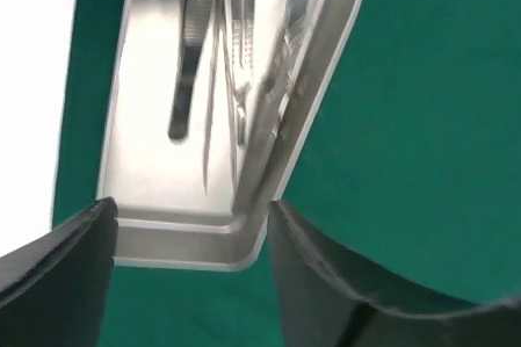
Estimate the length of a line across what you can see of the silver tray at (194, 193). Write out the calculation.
True size ~ 10.1 cm
Edges: (120, 44), (330, 78)
Size in the image = sqrt((330 - 120)**2 + (78 - 44)**2) = 213 px
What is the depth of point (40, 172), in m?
0.232
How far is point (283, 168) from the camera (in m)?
0.242
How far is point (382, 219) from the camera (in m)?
0.286
